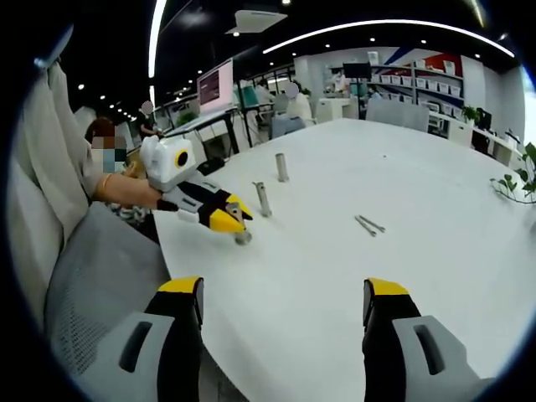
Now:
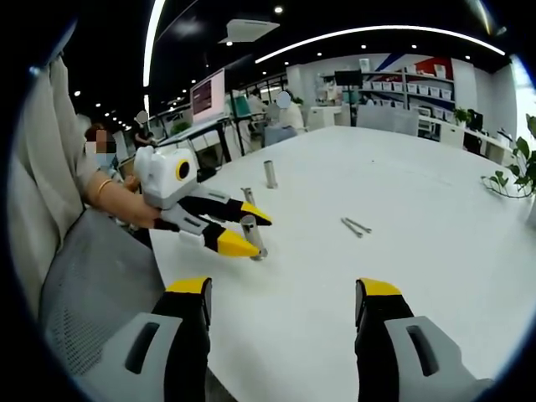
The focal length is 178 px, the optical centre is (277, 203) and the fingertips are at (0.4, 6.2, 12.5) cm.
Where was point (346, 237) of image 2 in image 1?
[359, 235]
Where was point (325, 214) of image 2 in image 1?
[336, 211]
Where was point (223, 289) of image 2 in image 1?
[227, 283]
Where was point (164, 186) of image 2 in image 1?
[165, 172]
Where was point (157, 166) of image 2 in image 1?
[159, 154]
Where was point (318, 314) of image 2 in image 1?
[326, 312]
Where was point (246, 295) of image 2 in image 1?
[249, 288]
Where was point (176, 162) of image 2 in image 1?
[175, 152]
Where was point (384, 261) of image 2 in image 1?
[395, 261]
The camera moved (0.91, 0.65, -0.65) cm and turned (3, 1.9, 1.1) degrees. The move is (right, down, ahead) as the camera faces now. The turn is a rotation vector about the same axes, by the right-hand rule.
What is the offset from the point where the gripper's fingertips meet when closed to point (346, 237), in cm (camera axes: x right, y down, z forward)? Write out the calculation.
In image 1: (359, 235)
Lens distortion: small
With the camera's turn undone = (359, 235) rotated by (-3, -1.9, -1.1) degrees = (353, 243)
Disparity in x = 353 - 346 = 7 px, too small to triangulate
Depth by eye ≈ 24.8 cm
Right of the camera ≈ 10.3 cm
Down from the camera ≈ 4.9 cm
From the fingertips = (right, down, depth) - fingertips = (10.3, 4.9, 24.8) - (0.4, 6.2, 12.5) = (9.9, -1.3, 12.3) cm
Between the fingers? no
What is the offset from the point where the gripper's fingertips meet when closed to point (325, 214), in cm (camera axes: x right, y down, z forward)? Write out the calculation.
In image 1: (336, 211)
Lens distortion: small
With the camera's turn undone = (336, 211) rotated by (-3, -1.9, -1.1) degrees = (330, 219)
Disparity in x = 330 - 325 = 5 px, too small to triangulate
Depth by eye ≈ 30.3 cm
Right of the camera ≈ 8.4 cm
Down from the camera ≈ 1.9 cm
From the fingertips = (right, down, depth) - fingertips = (8.4, 1.9, 30.3) - (0.4, 6.2, 12.5) = (8.0, -4.3, 17.8) cm
Between the fingers? no
